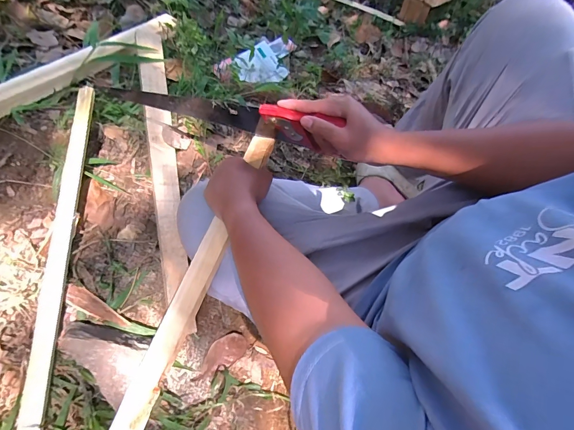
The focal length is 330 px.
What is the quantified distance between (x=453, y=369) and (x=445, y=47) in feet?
5.15

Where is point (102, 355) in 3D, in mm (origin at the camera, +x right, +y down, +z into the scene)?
(-296, 226, 536)

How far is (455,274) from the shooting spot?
26.9 cm

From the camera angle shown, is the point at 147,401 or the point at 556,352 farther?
the point at 147,401

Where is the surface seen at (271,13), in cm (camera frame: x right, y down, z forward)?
(-5.8, -74.9, 124.3)

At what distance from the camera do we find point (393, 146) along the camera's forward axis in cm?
44.7

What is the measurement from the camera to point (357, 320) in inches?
12.76

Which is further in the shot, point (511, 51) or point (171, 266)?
point (171, 266)

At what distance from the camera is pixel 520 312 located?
0.613 feet

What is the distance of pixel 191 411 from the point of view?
2.107 feet

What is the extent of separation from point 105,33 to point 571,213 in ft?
3.26

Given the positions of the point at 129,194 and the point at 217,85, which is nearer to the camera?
the point at 129,194

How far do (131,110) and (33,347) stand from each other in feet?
1.60

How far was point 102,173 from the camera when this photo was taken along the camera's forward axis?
0.67 meters

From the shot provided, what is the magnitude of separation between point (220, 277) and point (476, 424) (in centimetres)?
40.3

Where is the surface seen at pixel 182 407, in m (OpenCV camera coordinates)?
(-0.199, 0.368, 0.639)

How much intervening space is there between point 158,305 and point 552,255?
0.61 m

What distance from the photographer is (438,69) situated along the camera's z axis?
131.4 cm

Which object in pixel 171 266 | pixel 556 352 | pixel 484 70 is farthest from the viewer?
pixel 171 266

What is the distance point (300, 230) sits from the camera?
1.659 feet

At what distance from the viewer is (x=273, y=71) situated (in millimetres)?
1083

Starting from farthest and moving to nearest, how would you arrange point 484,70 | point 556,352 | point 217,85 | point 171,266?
point 217,85, point 171,266, point 484,70, point 556,352

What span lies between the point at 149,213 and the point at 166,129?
7.21 inches
